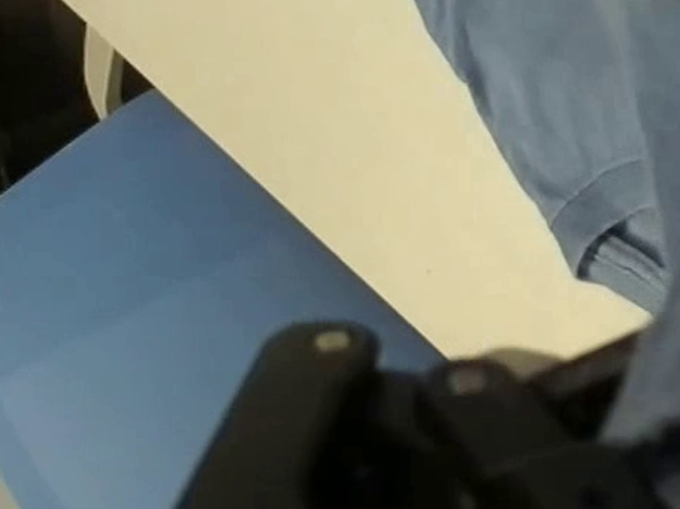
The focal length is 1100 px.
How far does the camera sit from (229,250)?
762 millimetres

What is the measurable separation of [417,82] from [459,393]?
0.388 metres

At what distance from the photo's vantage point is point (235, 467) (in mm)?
110

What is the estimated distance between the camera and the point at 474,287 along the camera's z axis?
0.536m

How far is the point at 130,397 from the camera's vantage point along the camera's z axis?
28.30 inches

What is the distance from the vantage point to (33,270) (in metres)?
0.770

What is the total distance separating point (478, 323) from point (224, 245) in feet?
0.867

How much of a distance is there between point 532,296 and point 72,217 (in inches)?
15.56

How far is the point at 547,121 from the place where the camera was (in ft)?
1.325

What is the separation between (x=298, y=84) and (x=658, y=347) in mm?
476

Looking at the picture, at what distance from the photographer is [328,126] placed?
0.580 meters

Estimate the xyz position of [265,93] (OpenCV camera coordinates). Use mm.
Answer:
(-41, -90, 619)

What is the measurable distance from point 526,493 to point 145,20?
0.637 m

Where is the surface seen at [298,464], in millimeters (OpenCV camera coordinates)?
(-4, 20, 109)

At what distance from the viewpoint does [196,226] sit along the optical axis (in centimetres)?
77.4

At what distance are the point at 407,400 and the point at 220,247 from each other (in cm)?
64.5

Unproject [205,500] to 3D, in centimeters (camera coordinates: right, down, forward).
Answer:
(-1.2, 2.2, 10.6)

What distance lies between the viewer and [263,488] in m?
0.107
